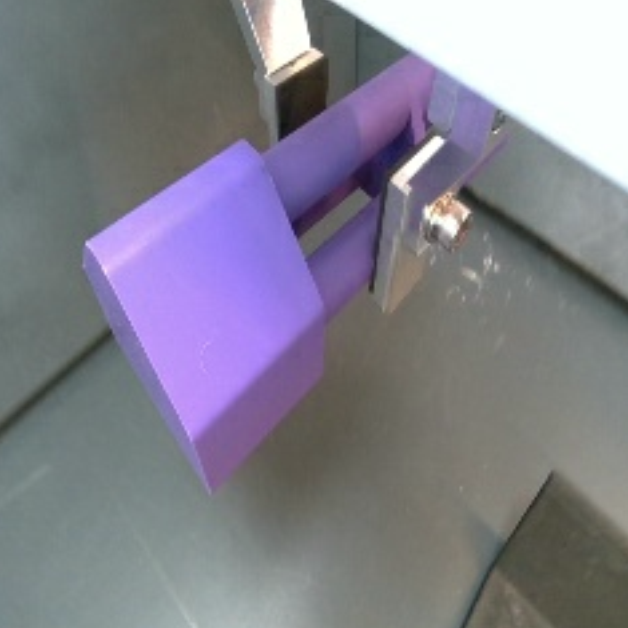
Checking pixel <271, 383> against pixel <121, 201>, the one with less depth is pixel <271, 383>.
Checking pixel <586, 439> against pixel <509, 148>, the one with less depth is pixel <586, 439>.
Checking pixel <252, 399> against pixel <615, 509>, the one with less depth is pixel <252, 399>.
